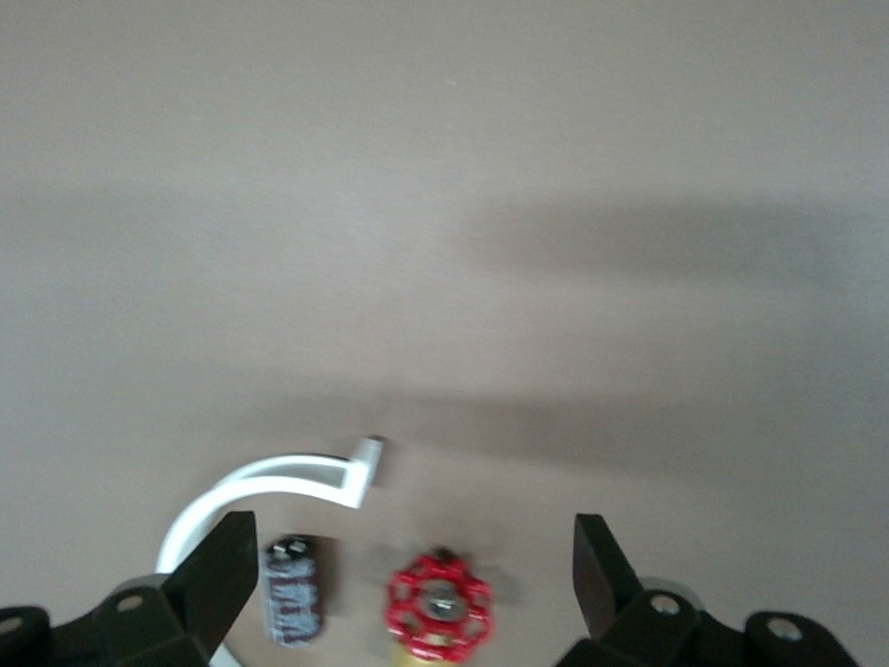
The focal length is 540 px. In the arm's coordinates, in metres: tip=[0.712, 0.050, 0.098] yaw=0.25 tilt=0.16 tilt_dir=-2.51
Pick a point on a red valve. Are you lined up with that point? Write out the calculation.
Red valve: at (439, 603)
Spot straight below the gripper: (459, 435)
Gap right in the image ≈ -0.007 m
Gap up in the image ≈ -0.072 m
Image right, in the arm's axes = (cos(yaw), sin(yaw)) = (cos(0.25), sin(0.25)) = (0.969, 0.247)
Image up, in the arm's axes = (-sin(yaw), cos(yaw)) = (-0.247, 0.969)
Move = gap right * image right + gap up * image up = -0.007 * (0.969, 0.247) + (-0.072) * (-0.247, 0.969) = (0.011, -0.071) m
Target = tip + move = (0.712, 0.050) + (0.011, -0.071) = (0.723, -0.021) m
Length of the move = sqrt(0.011^2 + (-0.071)^2) = 0.072 m
Lined up (within 0.02 m)? 0.072 >= 0.02, so no
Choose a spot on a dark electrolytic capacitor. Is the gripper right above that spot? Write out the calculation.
Dark electrolytic capacitor: at (291, 592)
Spot straight below the gripper: (459, 435)
Gap right in the image ≈ -0.082 m
Gap up in the image ≈ -0.076 m
Image right, in the arm's axes = (cos(yaw), sin(yaw)) = (cos(0.25), sin(0.25)) = (0.969, 0.247)
Image up, in the arm's axes = (-sin(yaw), cos(yaw)) = (-0.247, 0.969)
Move = gap right * image right + gap up * image up = -0.082 * (0.969, 0.247) + (-0.076) * (-0.247, 0.969) = (-0.061, -0.094) m
Target = tip + move = (0.712, 0.050) + (-0.061, -0.094) = (0.651, -0.044) m
Length of the move = sqrt((-0.061)^2 + (-0.094)^2) = 0.112 m
Lined up (within 0.02 m)? 0.112 >= 0.02, so no
